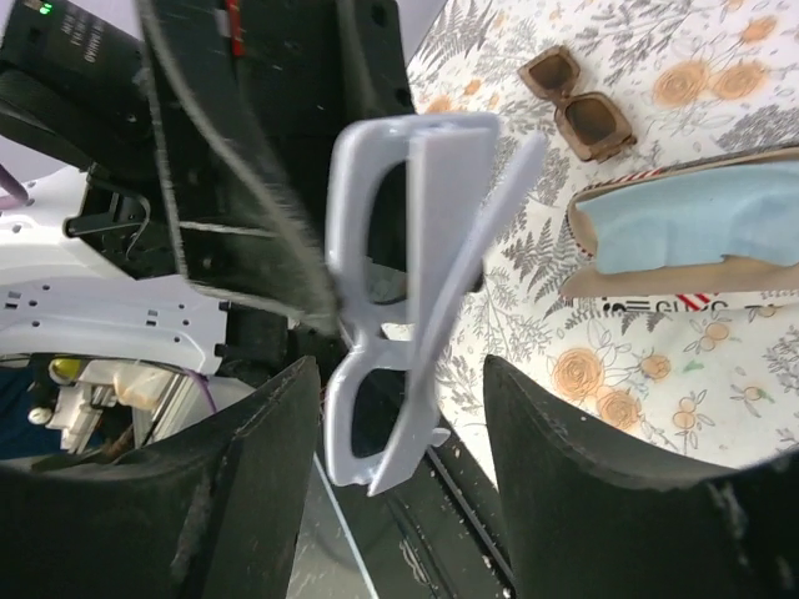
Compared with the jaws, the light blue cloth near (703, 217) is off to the right.
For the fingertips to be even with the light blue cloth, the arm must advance 17.0 cm.
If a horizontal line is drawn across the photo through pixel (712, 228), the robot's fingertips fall below it.
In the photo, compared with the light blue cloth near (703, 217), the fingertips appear lower.
